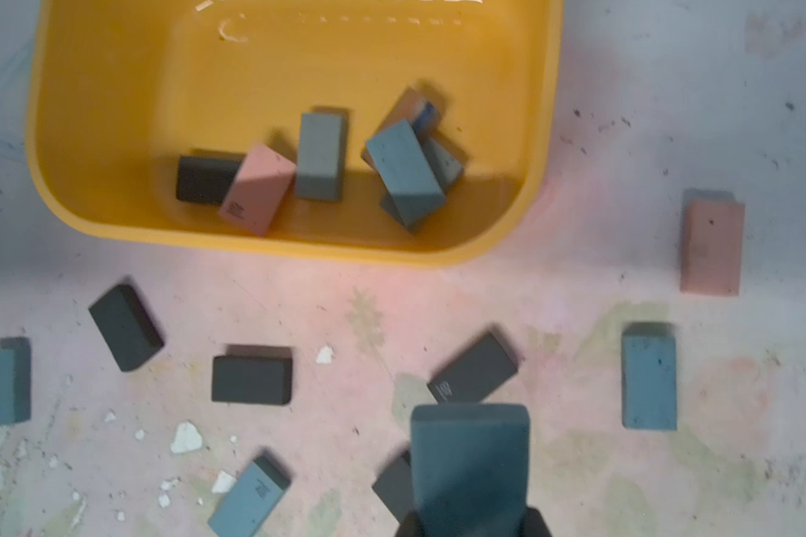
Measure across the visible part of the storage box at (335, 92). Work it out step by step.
Actual size: about 24.3 cm
Opposite edges: (29, 92), (555, 92)
Size in the image = 555 - 29 = 526 px
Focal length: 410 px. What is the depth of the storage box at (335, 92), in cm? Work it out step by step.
Depth = focal length * actual size / size in the image = 410 * 24.3 / 526 = 18.9 cm
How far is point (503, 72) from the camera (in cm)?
23.0
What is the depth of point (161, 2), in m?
0.236
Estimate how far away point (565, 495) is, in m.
0.219
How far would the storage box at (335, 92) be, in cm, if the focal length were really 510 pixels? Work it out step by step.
Depth = focal length * actual size / size in the image = 510 * 24.3 / 526 = 23.6 cm
